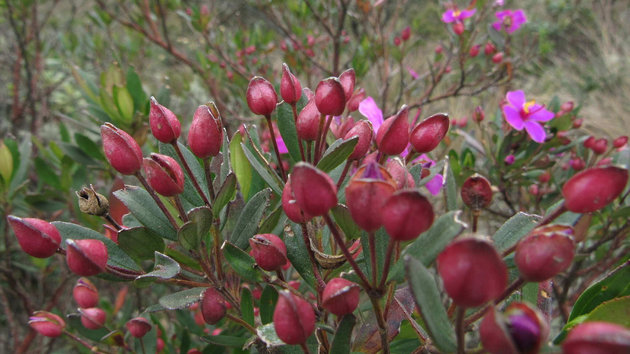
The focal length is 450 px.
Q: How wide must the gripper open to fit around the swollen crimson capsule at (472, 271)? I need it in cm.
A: About 1.1 centimetres.
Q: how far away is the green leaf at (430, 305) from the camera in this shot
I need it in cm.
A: About 8.2 centimetres.
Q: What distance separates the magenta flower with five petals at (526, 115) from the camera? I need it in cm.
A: About 23.6 centimetres.
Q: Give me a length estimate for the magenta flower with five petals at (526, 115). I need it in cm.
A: About 3.0 centimetres.
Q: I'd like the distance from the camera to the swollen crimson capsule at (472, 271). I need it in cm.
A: About 7.1 centimetres.
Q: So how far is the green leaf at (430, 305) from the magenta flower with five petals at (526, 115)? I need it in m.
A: About 0.186 metres.
